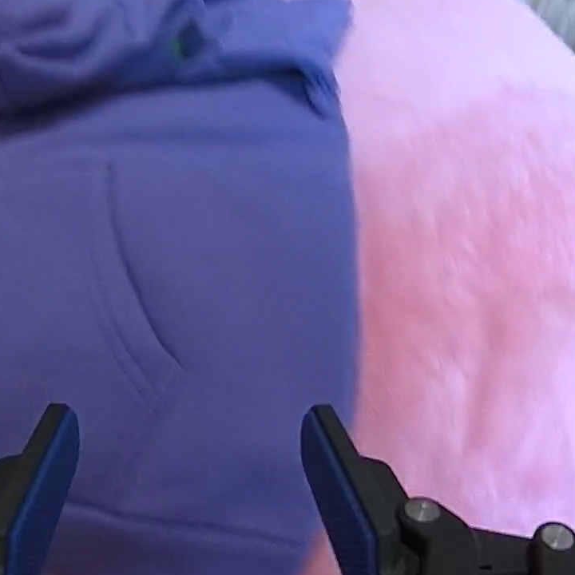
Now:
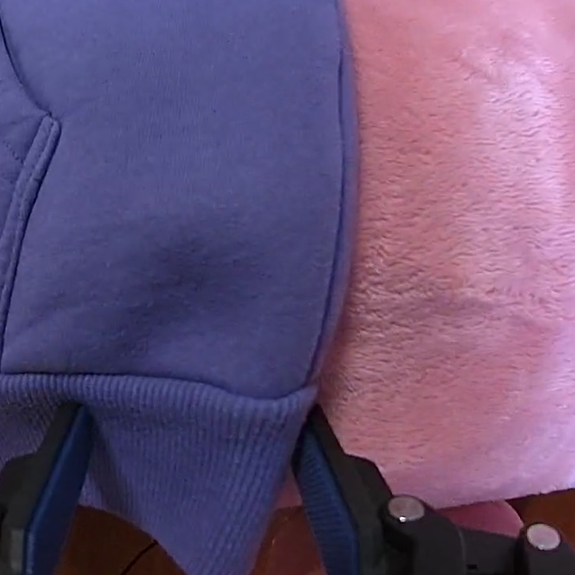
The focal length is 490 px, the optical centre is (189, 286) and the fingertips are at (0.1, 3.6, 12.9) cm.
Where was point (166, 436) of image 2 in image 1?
[234, 558]
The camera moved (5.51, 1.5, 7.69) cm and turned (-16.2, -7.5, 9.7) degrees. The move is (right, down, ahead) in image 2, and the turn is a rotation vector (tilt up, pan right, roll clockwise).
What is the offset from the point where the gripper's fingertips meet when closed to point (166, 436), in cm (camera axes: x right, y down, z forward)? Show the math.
Match in image 1: (234, 558)
Lens distortion: too large to triangulate
Depth by eye ≈ 10.0 cm
Right of the camera = (x − centre x) × depth / focal length = (166 − 189) × 10.0 / 490 = -0.5 cm
Down from the camera = (y − centre y) × depth / focal length = (436 − 286) × 10.0 / 490 = 3.1 cm
Offset = (right, down, depth) − fingertips = (-0.5, 3.1, 10.0) − (0.1, 3.6, 12.9) = (-0.6, -0.5, -2.9) cm
Is that point where the fingertips would close? maybe
